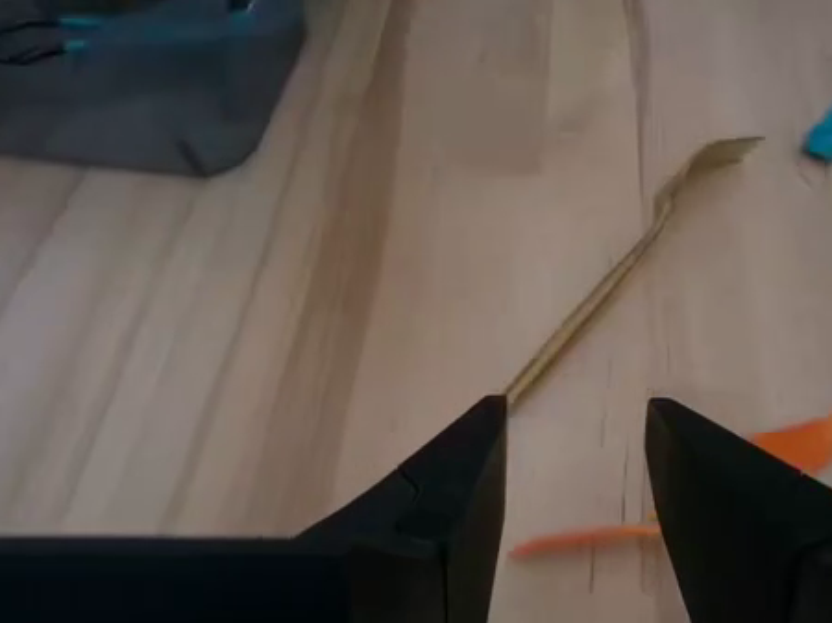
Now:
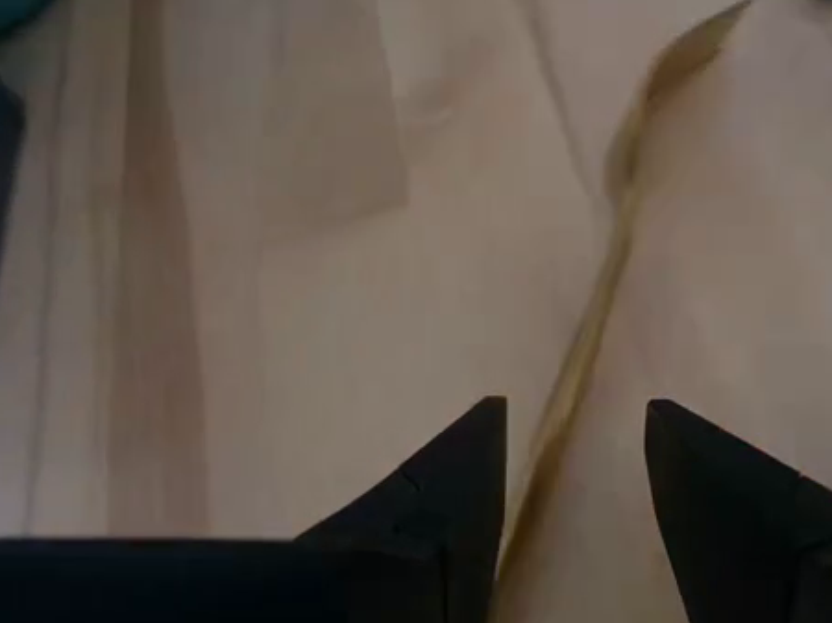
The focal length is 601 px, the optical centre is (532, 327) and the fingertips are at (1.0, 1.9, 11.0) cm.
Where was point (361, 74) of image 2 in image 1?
[528, 94]
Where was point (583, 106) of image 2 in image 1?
[653, 160]
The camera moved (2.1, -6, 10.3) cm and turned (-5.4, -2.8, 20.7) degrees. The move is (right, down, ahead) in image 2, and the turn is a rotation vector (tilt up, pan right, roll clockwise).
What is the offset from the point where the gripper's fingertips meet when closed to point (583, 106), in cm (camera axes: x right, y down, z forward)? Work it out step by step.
In image 1: (653, 160)
Lens distortion: small
Without the rotation = (653, 160) rotated by (5.4, 2.8, -20.7) degrees = (607, 57)
Parallax in y = 57 − 106 = -49 px
Pixels from centre = 57 − 327 = -270 px
Depth = (focal length × move down − pixels from centre × move ahead) / parallax = (601 × (-6) − (-270) × 10.3) / (-49) = (-3606 − (-2781)) / (-49) = -825 / (-49) = 16.8 cm
Right of the camera = (x − centre x) × depth / focal length = (583 − 532) × 16.8 / 601 = 1.4 cm
Down from the camera = (y − centre y) × depth / focal length = (106 − 327) × 16.8 / 601 = -6.2 cm
Offset = (right, down, depth) − fingertips = (1.4, -6.2, 16.8) − (1.0, 1.9, 11.0) = (0.4, -8.1, 5.8) cm
Between the fingers? no
